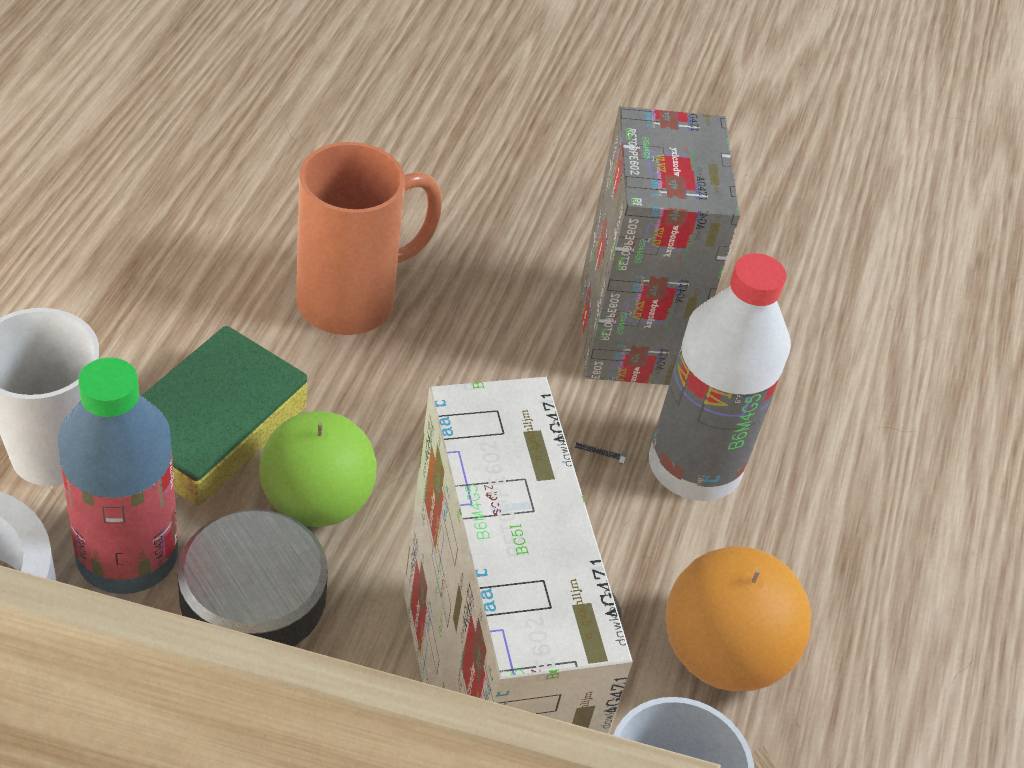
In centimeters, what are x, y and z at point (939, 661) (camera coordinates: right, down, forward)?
(26.0, 16.9, 94.8)

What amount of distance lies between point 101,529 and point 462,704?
44.1 cm

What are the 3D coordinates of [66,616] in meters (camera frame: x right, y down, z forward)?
(-0.137, 0.071, 0.479)

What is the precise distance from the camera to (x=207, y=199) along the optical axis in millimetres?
1135

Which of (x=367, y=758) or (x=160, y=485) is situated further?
(x=160, y=485)

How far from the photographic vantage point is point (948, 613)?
3.190ft

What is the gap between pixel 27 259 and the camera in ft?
3.524

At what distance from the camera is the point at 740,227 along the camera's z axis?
118.6cm

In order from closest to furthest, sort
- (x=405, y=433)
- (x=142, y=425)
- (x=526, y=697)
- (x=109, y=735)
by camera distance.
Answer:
(x=109, y=735), (x=526, y=697), (x=142, y=425), (x=405, y=433)

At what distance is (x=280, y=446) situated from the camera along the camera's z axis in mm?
921

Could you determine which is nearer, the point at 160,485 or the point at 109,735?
the point at 109,735

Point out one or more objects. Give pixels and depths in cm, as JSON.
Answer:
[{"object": "mug", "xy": [354, 240], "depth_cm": 99.8}, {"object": "bottle", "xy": [722, 383], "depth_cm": 92.3}]

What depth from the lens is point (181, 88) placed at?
1.212m

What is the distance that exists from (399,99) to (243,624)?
519 millimetres

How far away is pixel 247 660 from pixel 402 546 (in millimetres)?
479

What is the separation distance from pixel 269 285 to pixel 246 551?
251mm

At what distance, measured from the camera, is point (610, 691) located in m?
0.717

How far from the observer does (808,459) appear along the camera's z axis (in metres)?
1.041
